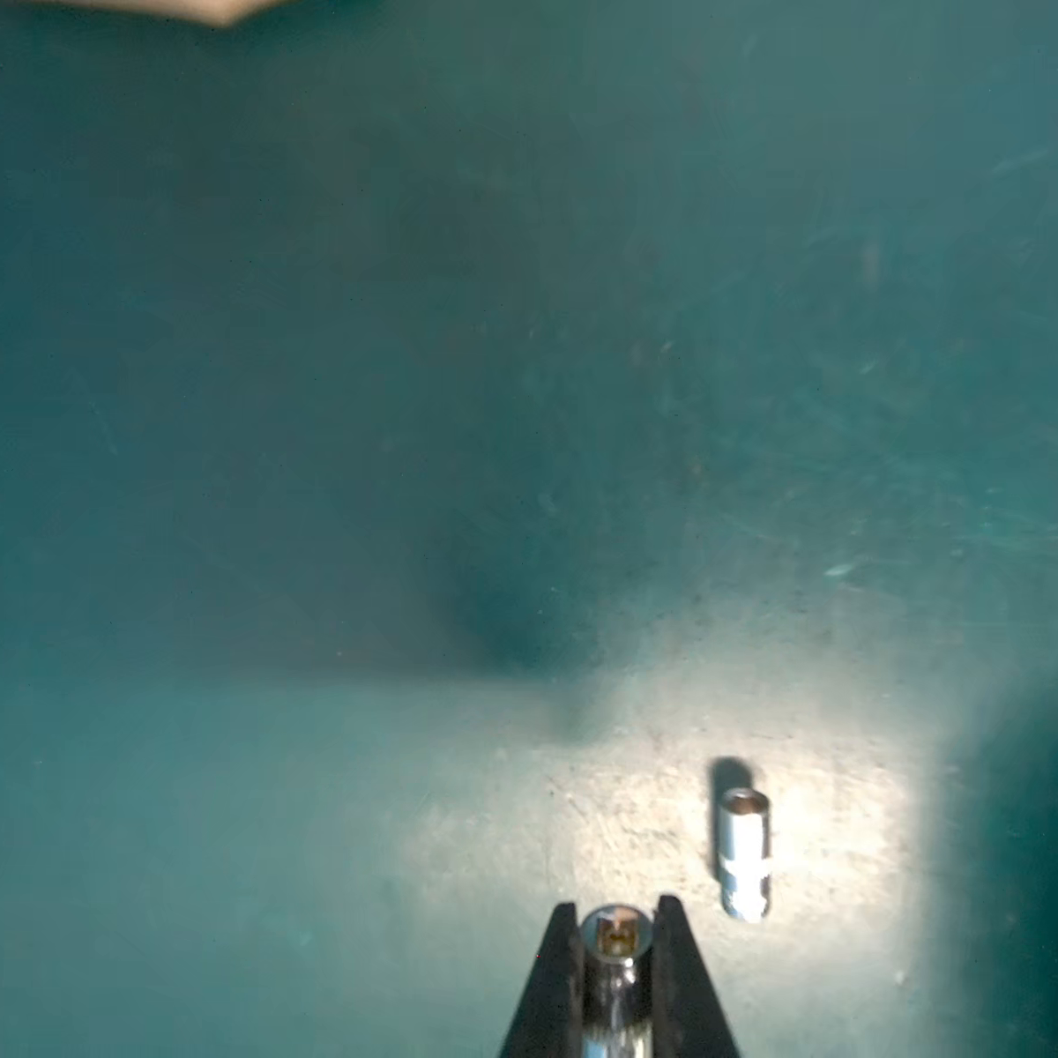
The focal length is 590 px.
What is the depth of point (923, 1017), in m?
0.156
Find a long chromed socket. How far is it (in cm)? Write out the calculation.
Position in the image: (745, 809)
Edges: (744, 787), (744, 920)
Apparent span = 920 - 787 = 133 px
Physical span ≈ 2.9 cm
Distance = focal length * physical span / apparent span = 590 * 2.9 / 133 = 12.9 cm
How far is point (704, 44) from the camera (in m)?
0.109
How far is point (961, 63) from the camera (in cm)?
11.3
